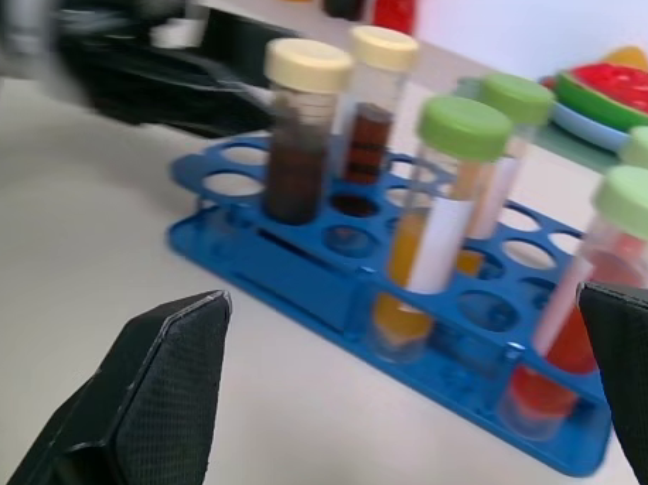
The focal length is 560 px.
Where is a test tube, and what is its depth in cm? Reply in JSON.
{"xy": [307, 71], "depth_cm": 21.6}
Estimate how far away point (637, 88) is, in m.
0.58
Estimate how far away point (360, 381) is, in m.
0.26
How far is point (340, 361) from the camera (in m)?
0.26
